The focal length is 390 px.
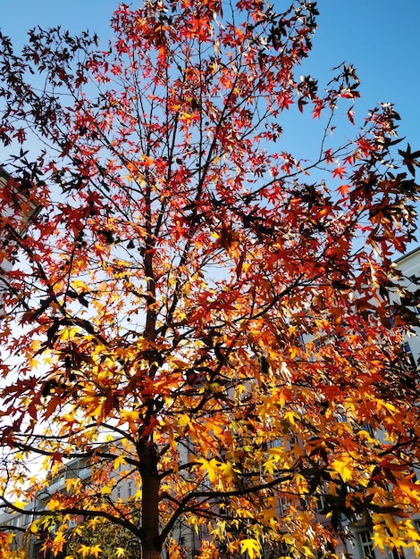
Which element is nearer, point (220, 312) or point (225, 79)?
point (220, 312)

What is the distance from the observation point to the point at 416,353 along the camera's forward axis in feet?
54.8

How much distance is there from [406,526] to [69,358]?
2880 millimetres

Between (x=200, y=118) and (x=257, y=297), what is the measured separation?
8.20ft

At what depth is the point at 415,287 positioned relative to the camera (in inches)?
656

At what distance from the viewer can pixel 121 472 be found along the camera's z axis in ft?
21.9

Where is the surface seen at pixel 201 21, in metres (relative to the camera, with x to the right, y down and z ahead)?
(-0.11, -3.30, 5.01)

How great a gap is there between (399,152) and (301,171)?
60.0 inches

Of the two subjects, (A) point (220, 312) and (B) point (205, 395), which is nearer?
(B) point (205, 395)

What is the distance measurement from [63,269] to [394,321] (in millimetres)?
3723

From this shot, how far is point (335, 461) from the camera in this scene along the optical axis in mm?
3320

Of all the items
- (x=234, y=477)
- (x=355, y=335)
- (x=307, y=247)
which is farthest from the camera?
(x=355, y=335)

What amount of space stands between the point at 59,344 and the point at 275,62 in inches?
176

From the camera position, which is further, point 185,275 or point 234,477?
point 185,275

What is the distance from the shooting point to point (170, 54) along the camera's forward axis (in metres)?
5.37

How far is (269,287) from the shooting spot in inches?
126

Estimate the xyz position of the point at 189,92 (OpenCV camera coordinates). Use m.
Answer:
(-0.29, -2.55, 5.34)

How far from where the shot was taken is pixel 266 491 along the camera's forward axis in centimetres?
475

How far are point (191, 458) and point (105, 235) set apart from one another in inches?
112

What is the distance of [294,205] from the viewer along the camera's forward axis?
3963mm

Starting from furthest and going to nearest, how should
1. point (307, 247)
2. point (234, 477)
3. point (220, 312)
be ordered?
1. point (220, 312)
2. point (307, 247)
3. point (234, 477)

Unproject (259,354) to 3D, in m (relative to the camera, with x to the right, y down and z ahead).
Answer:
(0.36, 0.55, 2.87)

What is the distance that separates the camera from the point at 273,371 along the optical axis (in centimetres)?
306
